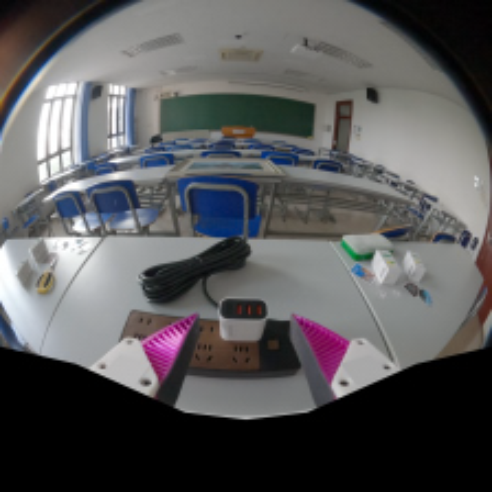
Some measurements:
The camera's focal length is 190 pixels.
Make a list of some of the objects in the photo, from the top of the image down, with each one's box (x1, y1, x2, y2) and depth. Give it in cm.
green chalkboard: [160, 94, 314, 138], 560.7 cm
brown door: [332, 101, 354, 152], 525.3 cm
blue chair: [261, 152, 299, 167], 170.7 cm
blue chair: [141, 154, 174, 169], 164.7 cm
blue chair: [312, 158, 343, 174], 177.6 cm
blue chair: [94, 163, 116, 176], 148.3 cm
blue chair: [178, 176, 261, 237], 86.8 cm
blue chair: [88, 180, 158, 235], 88.6 cm
blue chair: [373, 224, 413, 239], 53.8 cm
coiled black cable: [138, 237, 250, 305], 26.8 cm
white small box: [371, 250, 402, 283], 31.3 cm

